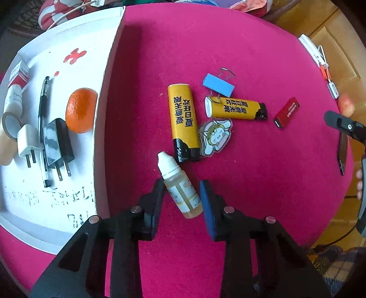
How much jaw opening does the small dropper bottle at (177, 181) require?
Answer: 1.9 cm.
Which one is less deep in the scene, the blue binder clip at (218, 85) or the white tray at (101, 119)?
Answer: The white tray.
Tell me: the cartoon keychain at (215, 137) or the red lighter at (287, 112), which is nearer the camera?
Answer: The cartoon keychain.
